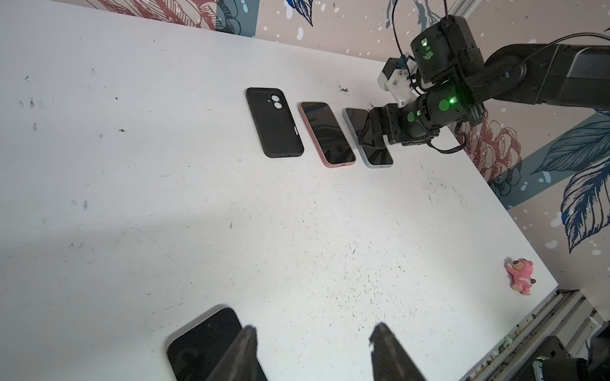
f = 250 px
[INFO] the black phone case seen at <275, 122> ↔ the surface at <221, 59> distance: 172 millimetres
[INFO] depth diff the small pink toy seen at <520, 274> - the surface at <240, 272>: 168 millimetres
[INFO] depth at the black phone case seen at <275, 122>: 462 millimetres
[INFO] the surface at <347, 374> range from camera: 300 millimetres
